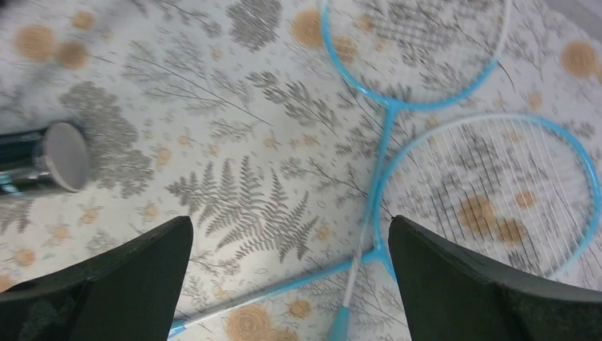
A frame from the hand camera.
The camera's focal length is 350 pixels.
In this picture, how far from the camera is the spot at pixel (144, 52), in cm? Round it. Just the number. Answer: 36
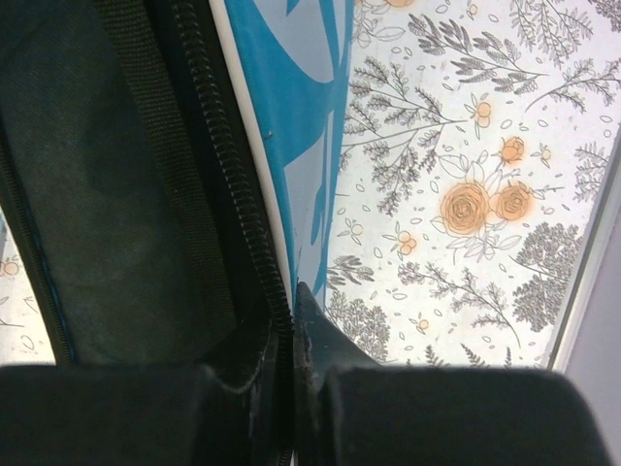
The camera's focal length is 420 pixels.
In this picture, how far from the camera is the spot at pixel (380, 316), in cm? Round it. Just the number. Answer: 32
